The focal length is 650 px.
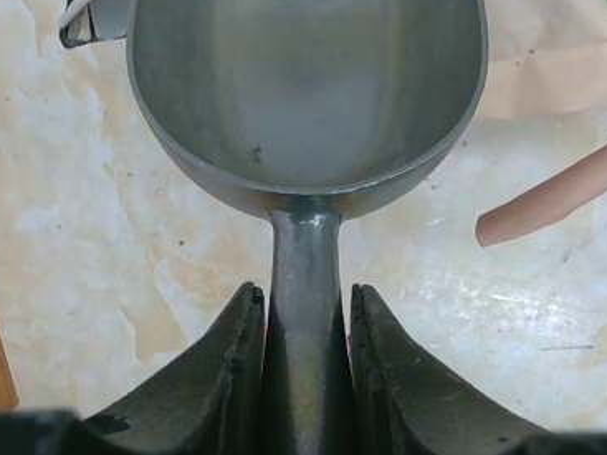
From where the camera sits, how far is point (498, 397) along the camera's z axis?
11.06 inches

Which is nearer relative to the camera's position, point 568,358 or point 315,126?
point 315,126

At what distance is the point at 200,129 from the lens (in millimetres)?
160

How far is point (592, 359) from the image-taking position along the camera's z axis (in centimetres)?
26.5

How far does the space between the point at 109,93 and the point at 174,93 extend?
0.445 ft

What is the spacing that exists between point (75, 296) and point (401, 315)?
15.9 centimetres

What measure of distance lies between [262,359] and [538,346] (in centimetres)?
18.4

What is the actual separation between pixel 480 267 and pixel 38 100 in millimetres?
205

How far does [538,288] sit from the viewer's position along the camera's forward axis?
0.261 metres

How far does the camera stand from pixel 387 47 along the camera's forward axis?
0.172 m

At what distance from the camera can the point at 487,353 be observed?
0.276 m

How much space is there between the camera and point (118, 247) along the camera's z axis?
0.302 metres

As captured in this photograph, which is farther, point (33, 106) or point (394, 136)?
point (33, 106)

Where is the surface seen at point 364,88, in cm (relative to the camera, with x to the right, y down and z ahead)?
(1.6, -3.7, 17.2)

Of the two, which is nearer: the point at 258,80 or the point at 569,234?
the point at 258,80

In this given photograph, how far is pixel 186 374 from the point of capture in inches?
3.72

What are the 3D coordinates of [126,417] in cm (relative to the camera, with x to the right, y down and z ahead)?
(-2.1, 2.3, 7.8)

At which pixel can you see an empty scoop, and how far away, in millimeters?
(308, 38), 175 millimeters
